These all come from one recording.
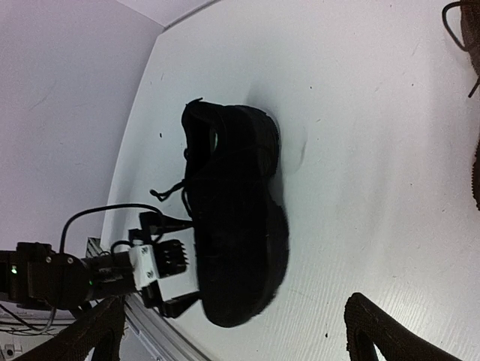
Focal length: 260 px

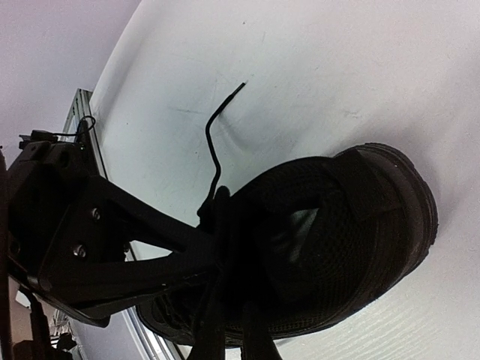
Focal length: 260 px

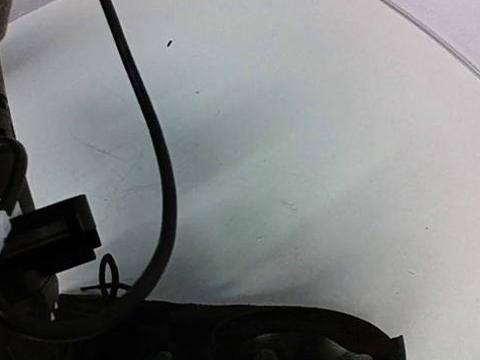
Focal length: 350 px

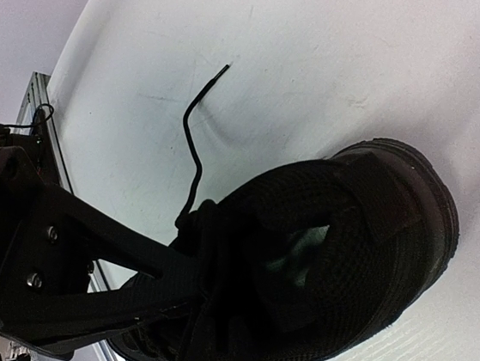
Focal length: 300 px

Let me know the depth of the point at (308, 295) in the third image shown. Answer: roughly 26.5 cm
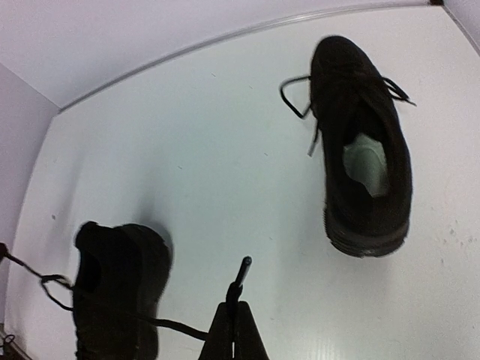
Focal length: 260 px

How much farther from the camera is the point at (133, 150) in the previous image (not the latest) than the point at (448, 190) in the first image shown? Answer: 11.4 cm
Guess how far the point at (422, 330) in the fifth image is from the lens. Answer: roughly 18.0 cm
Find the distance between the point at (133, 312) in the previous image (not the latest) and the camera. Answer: roughly 9.2 cm
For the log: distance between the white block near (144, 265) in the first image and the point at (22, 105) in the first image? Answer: roughly 64.3 cm
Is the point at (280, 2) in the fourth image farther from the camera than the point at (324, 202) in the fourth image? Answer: yes
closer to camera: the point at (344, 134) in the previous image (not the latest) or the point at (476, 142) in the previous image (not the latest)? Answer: the point at (476, 142) in the previous image (not the latest)
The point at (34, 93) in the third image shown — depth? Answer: roughly 35.9 cm
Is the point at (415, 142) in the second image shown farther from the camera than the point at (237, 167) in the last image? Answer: no
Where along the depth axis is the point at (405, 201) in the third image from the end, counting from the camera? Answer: roughly 31.4 cm
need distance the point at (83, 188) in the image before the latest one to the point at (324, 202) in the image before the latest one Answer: roughly 37.9 cm
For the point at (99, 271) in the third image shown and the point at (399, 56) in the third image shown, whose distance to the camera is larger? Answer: the point at (399, 56) in the third image shown
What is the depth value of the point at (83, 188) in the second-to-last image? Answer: roughly 36.6 cm
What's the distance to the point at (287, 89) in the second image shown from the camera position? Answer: roughly 20.7 cm
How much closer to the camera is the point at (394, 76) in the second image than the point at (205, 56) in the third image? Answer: 24.7 cm
